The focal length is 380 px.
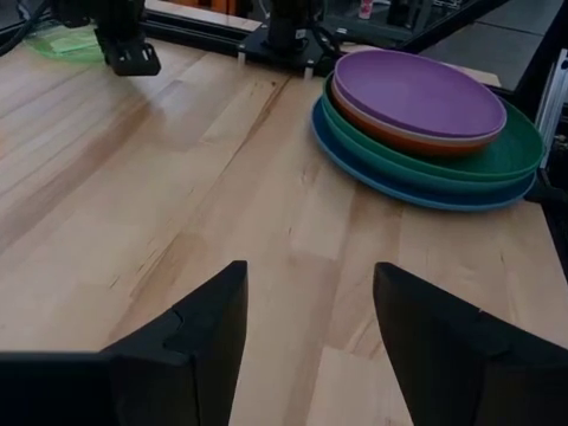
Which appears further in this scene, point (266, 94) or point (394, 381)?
point (266, 94)

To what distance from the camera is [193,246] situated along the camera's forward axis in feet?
1.04

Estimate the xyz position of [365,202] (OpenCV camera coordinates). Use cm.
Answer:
(8.1, -1.0, 38.5)

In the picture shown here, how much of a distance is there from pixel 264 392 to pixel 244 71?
47.2 cm

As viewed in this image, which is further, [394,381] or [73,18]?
[73,18]

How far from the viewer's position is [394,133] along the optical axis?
1.224 ft

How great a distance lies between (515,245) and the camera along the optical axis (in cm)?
36.7

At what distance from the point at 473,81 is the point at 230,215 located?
330mm

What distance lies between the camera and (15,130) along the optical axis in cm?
40.7

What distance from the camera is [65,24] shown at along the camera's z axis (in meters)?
0.46

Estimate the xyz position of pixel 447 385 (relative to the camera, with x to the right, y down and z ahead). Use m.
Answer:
(0.030, 0.031, 0.069)

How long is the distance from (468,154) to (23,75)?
55.4 centimetres

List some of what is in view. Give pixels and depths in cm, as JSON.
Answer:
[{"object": "purple plate", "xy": [418, 92], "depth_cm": 43.5}]

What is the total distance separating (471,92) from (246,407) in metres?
0.40

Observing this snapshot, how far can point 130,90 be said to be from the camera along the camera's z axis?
0.50 metres

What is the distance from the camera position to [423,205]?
37.5cm

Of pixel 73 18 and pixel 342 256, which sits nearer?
pixel 342 256

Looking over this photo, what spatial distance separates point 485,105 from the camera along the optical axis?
0.41 meters
